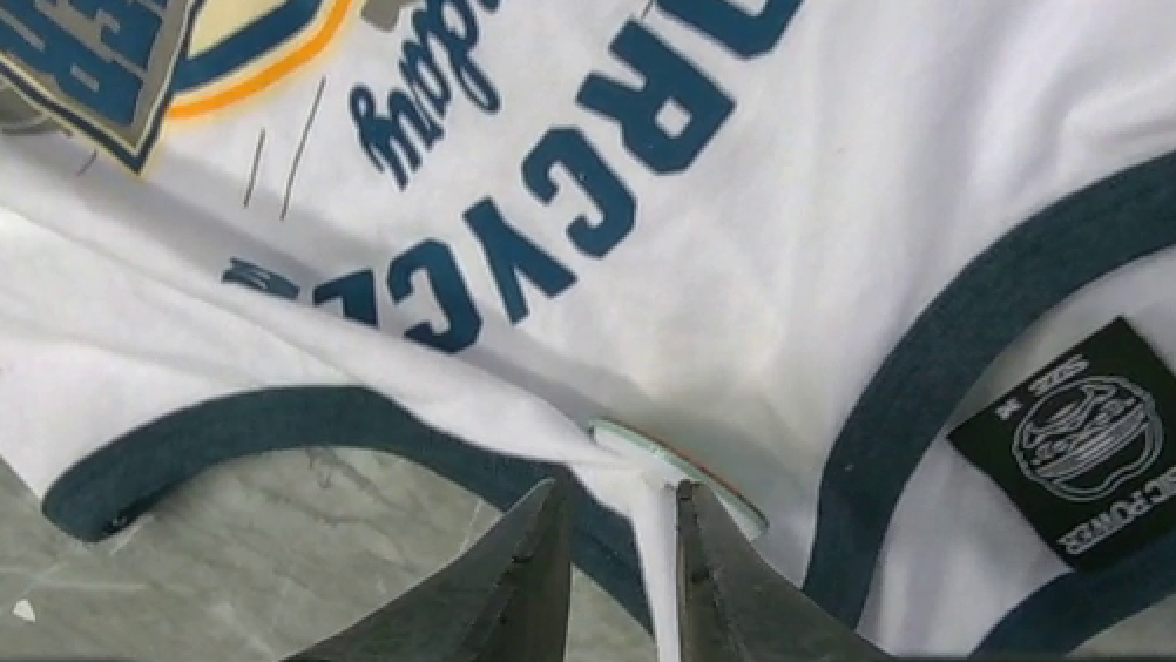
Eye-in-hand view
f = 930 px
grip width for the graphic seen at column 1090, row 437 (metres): 0.03
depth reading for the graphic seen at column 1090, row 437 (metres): 0.18
